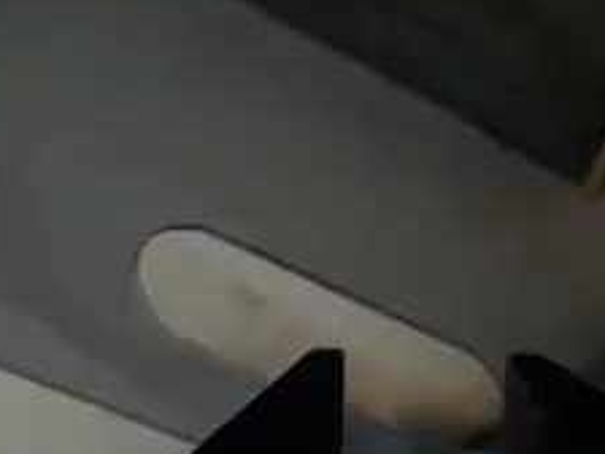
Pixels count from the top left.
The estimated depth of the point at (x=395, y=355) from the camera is 8 inches.
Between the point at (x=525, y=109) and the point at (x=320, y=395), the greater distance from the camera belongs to the point at (x=525, y=109).
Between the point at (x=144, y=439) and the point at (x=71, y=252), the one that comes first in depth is the point at (x=71, y=252).
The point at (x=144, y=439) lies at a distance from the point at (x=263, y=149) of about 4 inches.
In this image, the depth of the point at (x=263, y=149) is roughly 7 inches.
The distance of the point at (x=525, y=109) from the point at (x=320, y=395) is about 4 inches.
